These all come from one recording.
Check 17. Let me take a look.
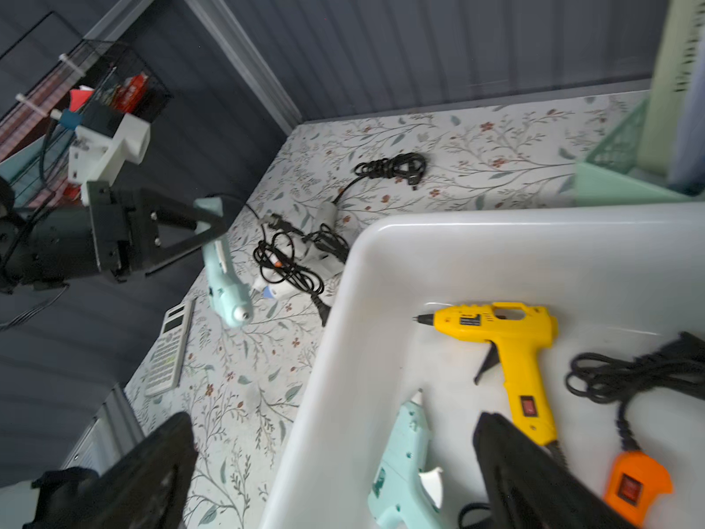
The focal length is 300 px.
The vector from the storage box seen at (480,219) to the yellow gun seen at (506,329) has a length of 11cm.
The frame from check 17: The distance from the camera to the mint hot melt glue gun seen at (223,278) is 27cm.
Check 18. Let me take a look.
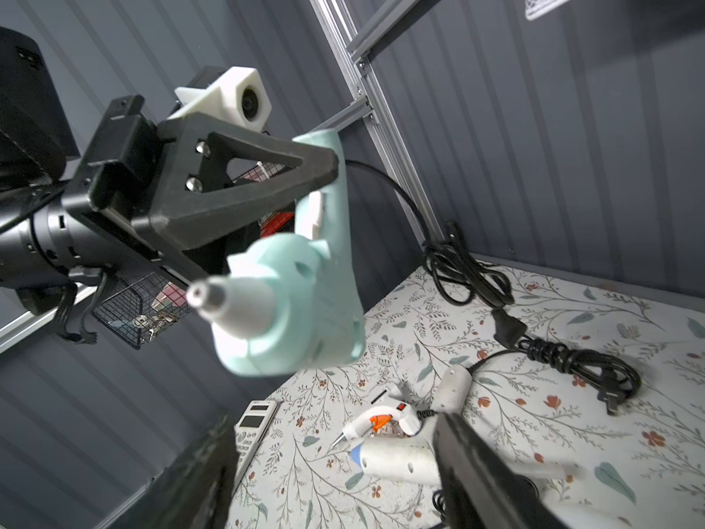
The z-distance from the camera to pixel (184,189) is 13cm.
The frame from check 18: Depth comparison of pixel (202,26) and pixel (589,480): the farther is pixel (202,26).
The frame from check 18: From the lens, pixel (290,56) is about 60cm away.
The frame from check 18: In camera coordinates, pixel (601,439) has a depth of 31cm.
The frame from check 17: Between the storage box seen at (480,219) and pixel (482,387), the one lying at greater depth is pixel (482,387).
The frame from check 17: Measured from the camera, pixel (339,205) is 56cm away.
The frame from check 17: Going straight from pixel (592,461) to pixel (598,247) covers 16cm.
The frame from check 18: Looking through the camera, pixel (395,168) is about 72cm away.
